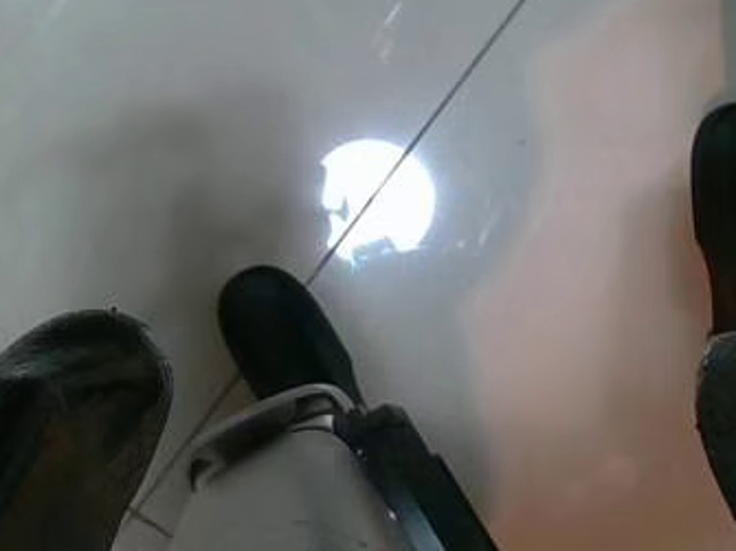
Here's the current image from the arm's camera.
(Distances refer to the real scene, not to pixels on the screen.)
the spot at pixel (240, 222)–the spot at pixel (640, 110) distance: 30 centimeters
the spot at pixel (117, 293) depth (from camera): 63 centimeters
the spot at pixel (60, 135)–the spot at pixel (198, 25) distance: 12 centimeters
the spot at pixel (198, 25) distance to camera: 61 centimeters
